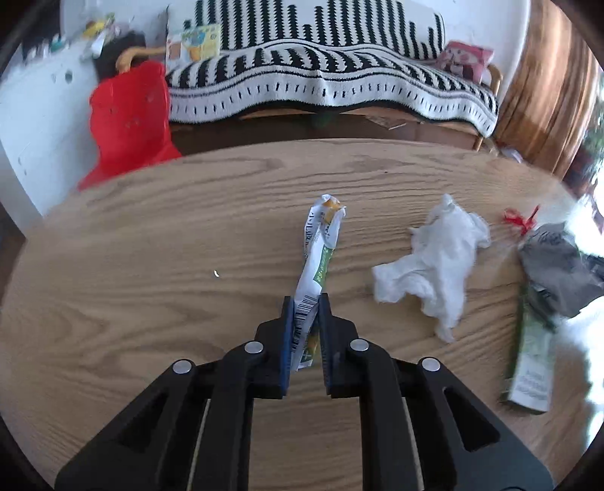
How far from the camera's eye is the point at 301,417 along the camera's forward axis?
3.69 inches

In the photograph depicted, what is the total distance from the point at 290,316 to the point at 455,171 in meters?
0.26

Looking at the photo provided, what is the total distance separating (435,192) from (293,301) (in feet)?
0.59

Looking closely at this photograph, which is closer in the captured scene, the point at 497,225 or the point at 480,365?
the point at 480,365

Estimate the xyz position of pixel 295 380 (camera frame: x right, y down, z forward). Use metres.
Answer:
(-0.004, 0.070, 0.106)

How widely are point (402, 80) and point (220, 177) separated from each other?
78.0 cm

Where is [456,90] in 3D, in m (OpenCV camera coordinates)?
(0.613, -0.618, 0.623)

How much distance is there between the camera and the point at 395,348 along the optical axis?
115 millimetres

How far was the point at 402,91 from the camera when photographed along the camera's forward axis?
63.6 centimetres

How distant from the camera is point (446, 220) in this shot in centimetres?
13.6

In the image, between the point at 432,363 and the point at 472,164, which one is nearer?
the point at 432,363

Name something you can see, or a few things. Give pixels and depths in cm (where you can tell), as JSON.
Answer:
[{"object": "grey bag", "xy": [558, 272]}, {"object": "green flat packet", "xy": [529, 358]}, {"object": "oval wooden table", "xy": [150, 264], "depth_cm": 14.6}, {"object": "crumpled white tissue", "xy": [438, 260], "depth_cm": 12.5}, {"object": "red plastic chair", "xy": [128, 121], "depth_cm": 51.7}, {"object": "brown curtain", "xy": [544, 87]}]

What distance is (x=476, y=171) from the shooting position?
0.24 metres

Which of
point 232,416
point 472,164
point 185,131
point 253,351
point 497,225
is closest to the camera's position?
point 232,416

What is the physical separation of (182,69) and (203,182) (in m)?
0.72

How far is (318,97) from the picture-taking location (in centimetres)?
63.7

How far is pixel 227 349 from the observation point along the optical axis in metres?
0.12

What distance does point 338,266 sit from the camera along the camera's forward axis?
0.488 feet
